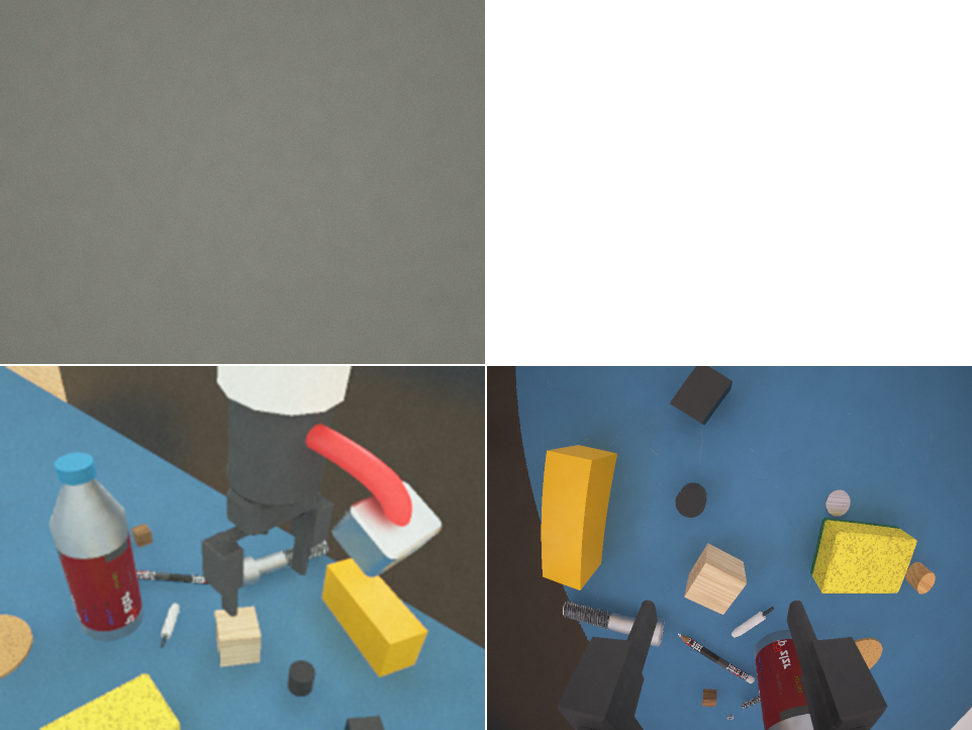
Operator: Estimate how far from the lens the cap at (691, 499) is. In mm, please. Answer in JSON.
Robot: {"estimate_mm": 196}
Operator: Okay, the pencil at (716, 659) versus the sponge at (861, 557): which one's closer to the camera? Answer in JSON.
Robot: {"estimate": "sponge"}
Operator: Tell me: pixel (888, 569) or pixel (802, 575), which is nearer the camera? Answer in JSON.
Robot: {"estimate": "pixel (888, 569)"}
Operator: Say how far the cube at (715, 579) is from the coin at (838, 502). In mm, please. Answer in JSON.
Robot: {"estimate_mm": 129}
